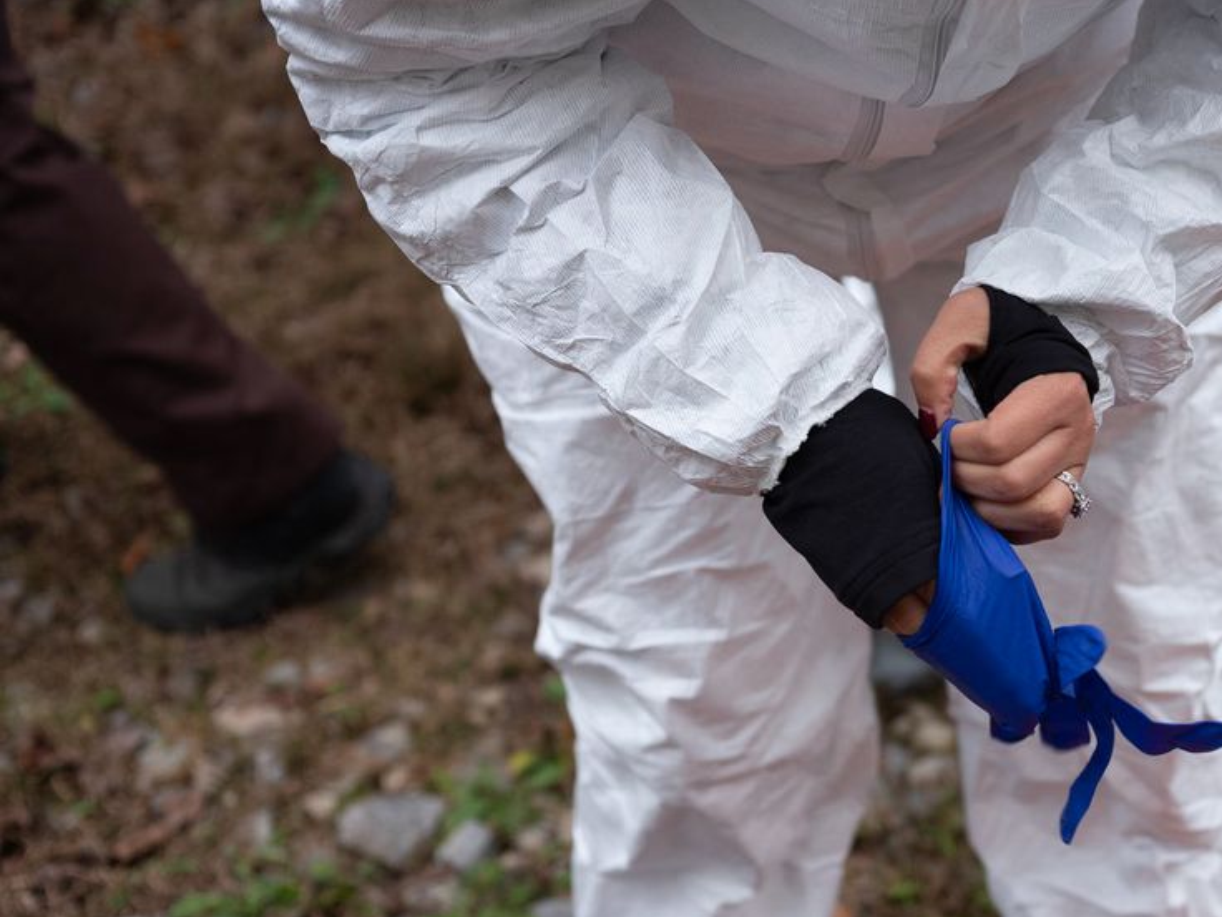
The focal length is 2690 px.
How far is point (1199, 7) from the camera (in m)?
1.52
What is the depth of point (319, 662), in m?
2.39
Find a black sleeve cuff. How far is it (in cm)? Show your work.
Location: (864, 504)
Endpoints: (855, 396), (870, 625)
Apparent span = √((870 - 855)² + (625 - 396)²) = 229 px
Actual span ≈ 12.2 cm
Distance from the camera = focal length × actual span / apparent span = 2690 × 12.2 / 229 = 143.3 cm
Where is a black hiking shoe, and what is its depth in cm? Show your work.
Location: (266, 554)
Endpoints: (138, 620), (392, 485)
Apparent span = √((392 - 138)² + (620 - 485)²) = 288 px
Actual span ≈ 25.8 cm
Distance from the camera = focal length × actual span / apparent span = 2690 × 25.8 / 288 = 241.0 cm
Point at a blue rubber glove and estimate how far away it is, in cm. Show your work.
Location: (1030, 657)
Endpoints: (943, 429), (1148, 755)
Apparent span = √((1148 - 943)² + (755 - 429)²) = 385 px
Actual span ≈ 20.7 cm
Distance from the camera = focal length × actual span / apparent span = 2690 × 20.7 / 385 = 144.6 cm
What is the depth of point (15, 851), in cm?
221.4
